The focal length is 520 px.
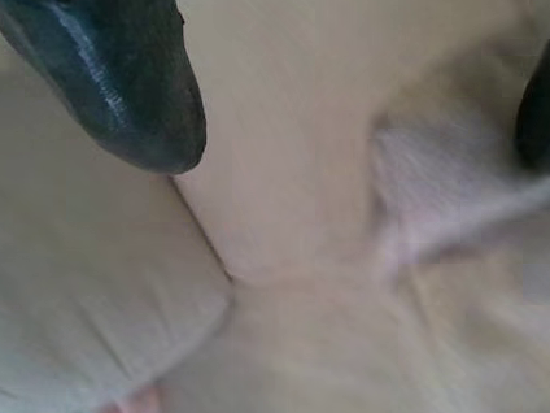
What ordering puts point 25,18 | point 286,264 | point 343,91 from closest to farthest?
1. point 25,18
2. point 343,91
3. point 286,264

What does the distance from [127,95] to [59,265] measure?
0.845 feet

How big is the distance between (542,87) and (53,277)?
27.9 centimetres

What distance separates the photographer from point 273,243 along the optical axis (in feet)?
1.082

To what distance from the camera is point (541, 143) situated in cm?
9.2

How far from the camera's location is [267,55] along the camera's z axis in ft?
0.899

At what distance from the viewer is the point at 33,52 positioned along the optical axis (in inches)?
2.52

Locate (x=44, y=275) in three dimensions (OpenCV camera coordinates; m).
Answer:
(-0.126, 0.039, 0.298)

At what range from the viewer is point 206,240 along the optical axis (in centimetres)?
37.2

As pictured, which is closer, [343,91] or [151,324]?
[343,91]

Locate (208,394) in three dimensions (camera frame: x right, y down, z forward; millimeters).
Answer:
(-56, 161, 452)

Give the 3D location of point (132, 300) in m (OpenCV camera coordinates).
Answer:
(-0.086, 0.058, 0.326)

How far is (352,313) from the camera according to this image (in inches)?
11.70

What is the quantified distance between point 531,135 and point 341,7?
16.6cm

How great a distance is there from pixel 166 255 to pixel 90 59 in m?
0.291

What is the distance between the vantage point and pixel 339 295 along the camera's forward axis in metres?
0.302

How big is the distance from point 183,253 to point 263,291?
0.196ft

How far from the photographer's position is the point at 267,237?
330 mm

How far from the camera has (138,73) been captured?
70mm

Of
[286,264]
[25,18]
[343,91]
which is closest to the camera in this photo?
[25,18]

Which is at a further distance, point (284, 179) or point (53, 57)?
point (284, 179)

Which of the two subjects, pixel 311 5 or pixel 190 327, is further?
pixel 190 327

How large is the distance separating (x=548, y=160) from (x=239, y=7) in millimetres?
217
